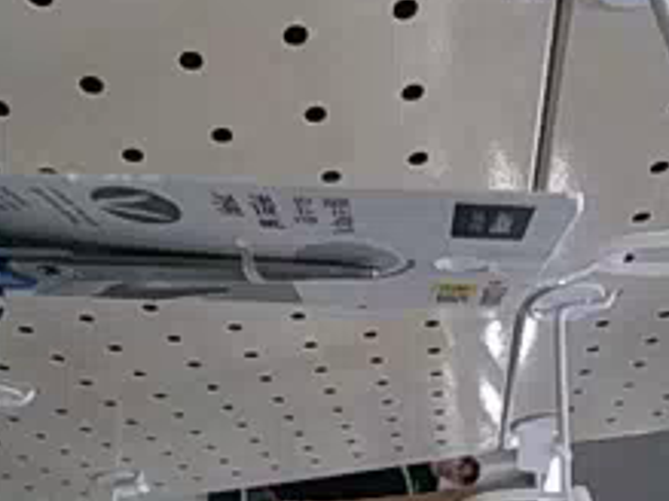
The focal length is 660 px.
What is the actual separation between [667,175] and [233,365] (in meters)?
0.204

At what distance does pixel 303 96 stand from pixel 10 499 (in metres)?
0.429

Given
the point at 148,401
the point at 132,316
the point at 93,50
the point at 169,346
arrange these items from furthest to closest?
the point at 148,401
the point at 169,346
the point at 132,316
the point at 93,50

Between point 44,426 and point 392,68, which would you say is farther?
point 44,426

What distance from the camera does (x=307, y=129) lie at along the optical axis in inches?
7.97

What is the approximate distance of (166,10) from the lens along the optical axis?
163mm

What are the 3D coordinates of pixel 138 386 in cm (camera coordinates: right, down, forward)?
(-10.2, 7.1, 33.5)

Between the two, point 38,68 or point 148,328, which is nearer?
point 38,68

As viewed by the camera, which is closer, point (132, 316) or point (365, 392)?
point (132, 316)

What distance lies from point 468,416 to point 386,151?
0.849 feet

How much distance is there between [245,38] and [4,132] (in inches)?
3.09

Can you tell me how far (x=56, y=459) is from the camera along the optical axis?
410mm

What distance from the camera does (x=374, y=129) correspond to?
0.206 meters

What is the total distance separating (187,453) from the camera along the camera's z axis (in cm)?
42.5

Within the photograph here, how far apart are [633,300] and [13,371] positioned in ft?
0.969

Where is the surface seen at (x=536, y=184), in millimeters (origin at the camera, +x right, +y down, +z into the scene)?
(70, -23, 241)

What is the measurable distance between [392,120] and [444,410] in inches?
9.93

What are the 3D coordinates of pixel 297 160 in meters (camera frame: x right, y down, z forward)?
(-0.012, -0.029, 0.213)

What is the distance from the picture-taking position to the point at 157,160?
204 millimetres

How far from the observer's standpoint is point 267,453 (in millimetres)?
443

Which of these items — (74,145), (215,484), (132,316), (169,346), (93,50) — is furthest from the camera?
(215,484)

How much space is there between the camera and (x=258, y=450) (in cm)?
43.5

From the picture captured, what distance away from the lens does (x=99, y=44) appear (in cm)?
16.8
